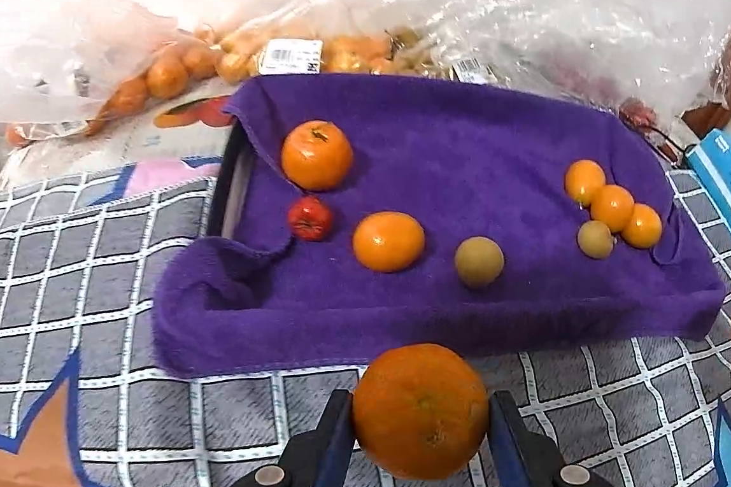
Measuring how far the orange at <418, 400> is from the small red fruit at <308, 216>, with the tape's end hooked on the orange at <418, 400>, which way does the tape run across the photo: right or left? left
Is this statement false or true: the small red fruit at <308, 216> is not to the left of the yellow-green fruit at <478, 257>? false
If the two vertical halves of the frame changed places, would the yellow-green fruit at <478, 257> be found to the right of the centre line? no
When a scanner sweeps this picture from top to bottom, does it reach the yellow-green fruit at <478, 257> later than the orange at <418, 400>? no
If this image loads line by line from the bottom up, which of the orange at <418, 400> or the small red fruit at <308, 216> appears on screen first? the orange
